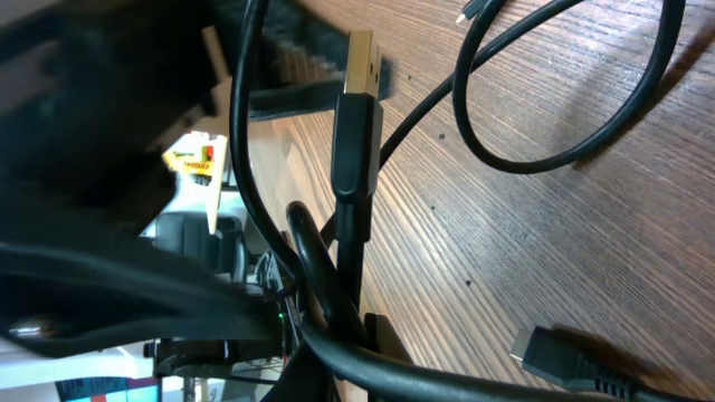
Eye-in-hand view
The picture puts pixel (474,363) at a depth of 20.6 centimeters.
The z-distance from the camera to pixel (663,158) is 13.0 centimeters.
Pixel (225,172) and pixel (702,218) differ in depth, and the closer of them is pixel (702,218).
